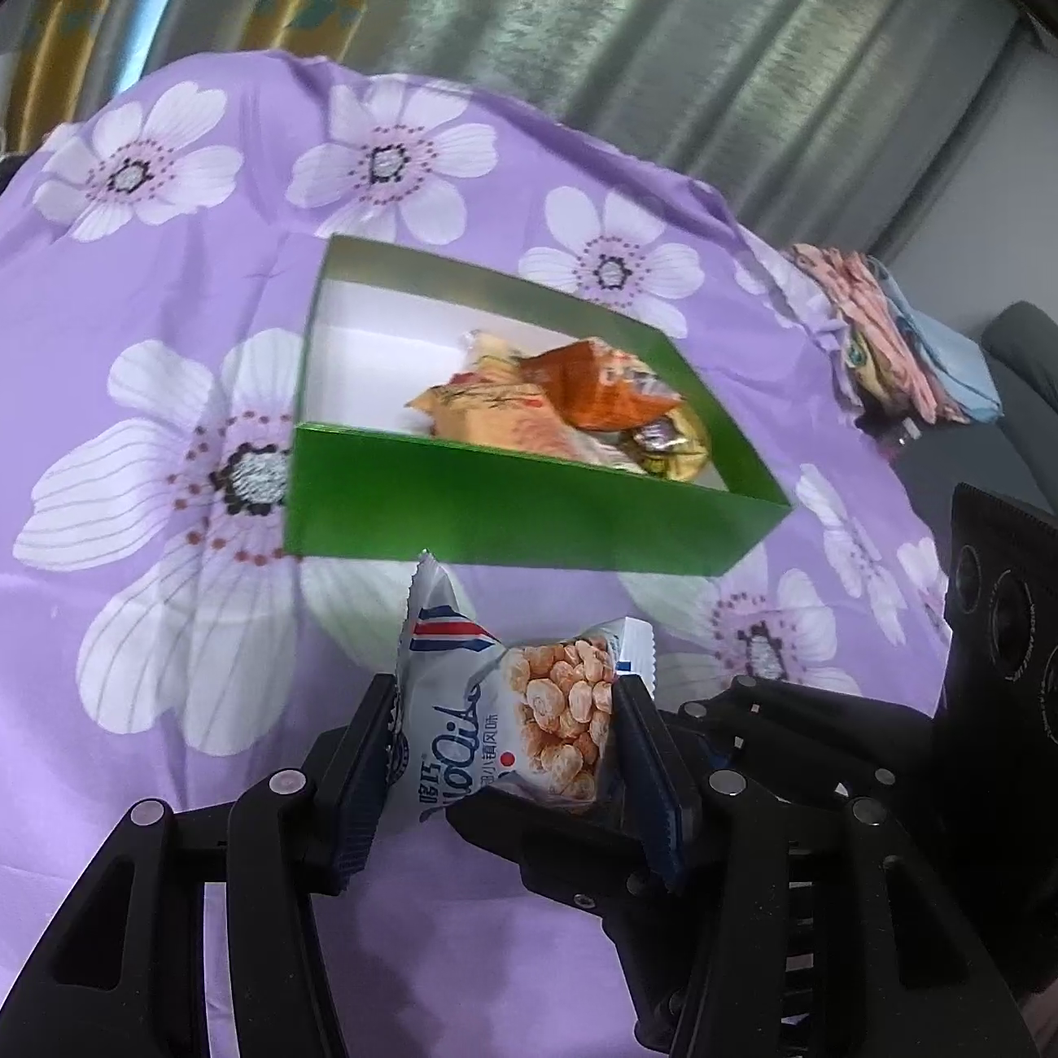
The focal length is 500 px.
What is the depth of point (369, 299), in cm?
29.6
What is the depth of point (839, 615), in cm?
35.6
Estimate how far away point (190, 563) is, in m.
0.17
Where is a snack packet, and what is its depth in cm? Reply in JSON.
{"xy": [521, 718], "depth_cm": 9.5}
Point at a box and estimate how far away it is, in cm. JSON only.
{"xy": [376, 487], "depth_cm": 17.5}
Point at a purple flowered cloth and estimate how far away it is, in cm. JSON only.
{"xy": [91, 626], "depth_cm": 13.5}
